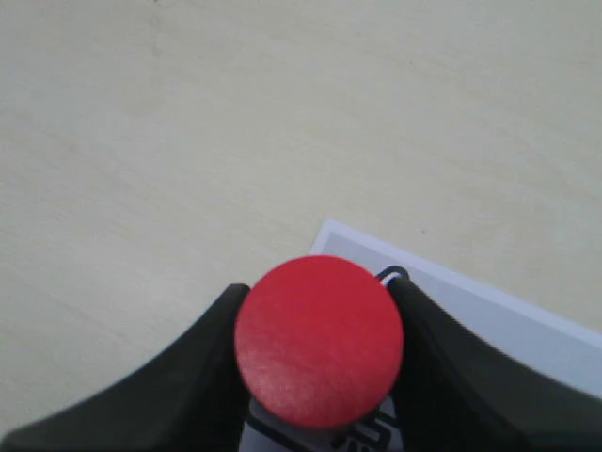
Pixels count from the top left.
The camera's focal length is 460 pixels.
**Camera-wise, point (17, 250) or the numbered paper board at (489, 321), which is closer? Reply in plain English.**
Closer: the numbered paper board at (489, 321)

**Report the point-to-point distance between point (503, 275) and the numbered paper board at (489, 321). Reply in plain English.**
Somewhere around 0.017 metres.

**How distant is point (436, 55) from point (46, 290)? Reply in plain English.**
I'd say 0.179 metres.

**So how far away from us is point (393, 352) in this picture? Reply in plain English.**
It's 0.092 metres away.

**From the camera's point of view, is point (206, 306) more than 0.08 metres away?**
Yes.

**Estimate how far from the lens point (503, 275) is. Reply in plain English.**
It's about 0.154 metres away.

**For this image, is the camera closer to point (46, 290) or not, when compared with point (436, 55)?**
Yes.

